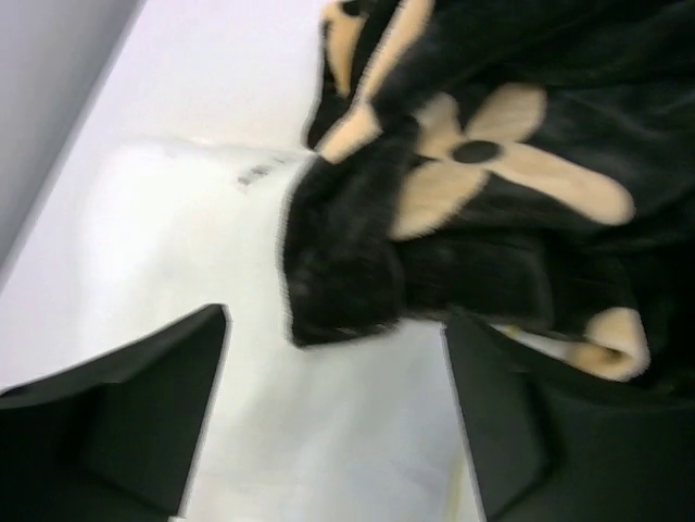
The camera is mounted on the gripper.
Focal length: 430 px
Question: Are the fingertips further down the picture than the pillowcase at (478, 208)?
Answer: yes

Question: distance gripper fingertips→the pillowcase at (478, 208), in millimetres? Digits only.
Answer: 97

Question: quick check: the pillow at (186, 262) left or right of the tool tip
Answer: left

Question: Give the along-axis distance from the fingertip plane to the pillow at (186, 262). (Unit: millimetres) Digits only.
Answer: 110

